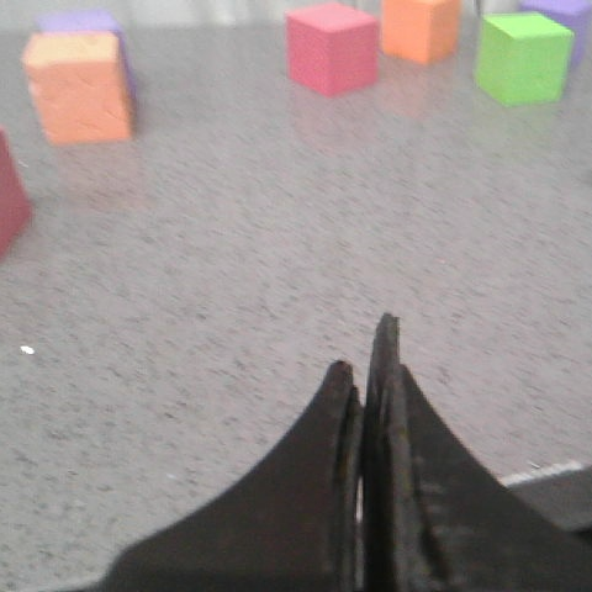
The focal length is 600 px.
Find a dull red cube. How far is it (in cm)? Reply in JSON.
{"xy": [331, 37], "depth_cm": 52.7}
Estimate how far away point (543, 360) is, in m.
0.305
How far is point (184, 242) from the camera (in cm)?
37.3
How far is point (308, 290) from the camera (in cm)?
34.1
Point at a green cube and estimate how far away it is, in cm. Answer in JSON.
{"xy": [526, 48], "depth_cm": 53.3}
